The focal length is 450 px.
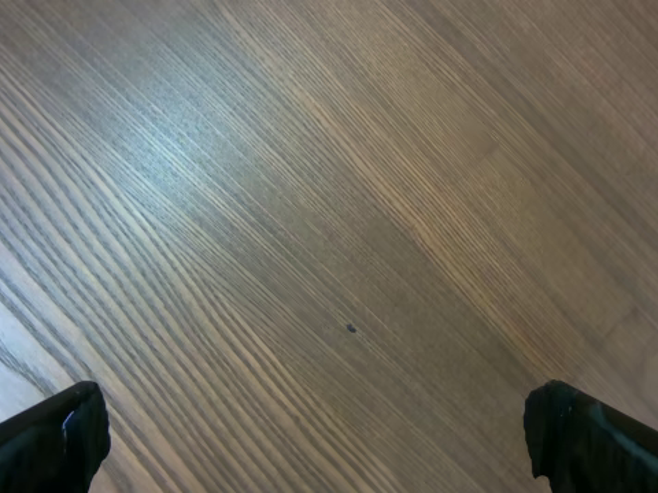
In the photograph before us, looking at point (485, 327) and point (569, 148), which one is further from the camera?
point (569, 148)

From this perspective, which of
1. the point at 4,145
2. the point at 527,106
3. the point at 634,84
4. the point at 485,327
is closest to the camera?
the point at 4,145

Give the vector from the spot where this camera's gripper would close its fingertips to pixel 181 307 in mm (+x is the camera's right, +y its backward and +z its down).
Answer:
(-88, -176, 3)

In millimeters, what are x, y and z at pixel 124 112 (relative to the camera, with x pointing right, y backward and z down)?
(-128, -276, -84)

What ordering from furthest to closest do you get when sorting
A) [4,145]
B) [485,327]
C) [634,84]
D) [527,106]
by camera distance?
[634,84]
[527,106]
[485,327]
[4,145]

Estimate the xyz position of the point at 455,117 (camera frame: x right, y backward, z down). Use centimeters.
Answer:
(9.3, -32.7, -9.5)

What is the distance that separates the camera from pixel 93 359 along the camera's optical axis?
0.258m

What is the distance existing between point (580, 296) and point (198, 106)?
30.5 cm

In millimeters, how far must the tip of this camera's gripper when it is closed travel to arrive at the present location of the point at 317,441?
205

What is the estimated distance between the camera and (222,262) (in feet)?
0.916

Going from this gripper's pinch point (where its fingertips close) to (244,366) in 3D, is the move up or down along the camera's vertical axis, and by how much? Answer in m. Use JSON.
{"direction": "down", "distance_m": 0.040}

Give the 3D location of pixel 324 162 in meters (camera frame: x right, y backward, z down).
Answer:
(-0.003, -0.301, -0.057)

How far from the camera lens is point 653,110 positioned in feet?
1.206

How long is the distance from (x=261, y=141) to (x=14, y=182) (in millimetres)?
149

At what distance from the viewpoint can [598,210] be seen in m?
0.344

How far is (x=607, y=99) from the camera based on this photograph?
359 mm

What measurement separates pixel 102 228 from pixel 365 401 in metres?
0.197

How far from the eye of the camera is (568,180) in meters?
0.342

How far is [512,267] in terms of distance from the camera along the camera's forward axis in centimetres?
32.3

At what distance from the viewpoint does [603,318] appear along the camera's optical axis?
13.17 inches

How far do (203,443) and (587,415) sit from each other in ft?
0.786

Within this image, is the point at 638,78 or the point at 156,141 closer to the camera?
the point at 156,141

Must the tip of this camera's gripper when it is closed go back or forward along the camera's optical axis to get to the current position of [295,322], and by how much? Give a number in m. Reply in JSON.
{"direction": "forward", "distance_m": 0.190}

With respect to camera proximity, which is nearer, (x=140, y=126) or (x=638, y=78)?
(x=140, y=126)

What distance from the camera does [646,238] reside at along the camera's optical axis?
0.351m

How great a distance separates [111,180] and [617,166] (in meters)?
0.373

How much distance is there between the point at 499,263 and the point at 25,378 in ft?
1.019
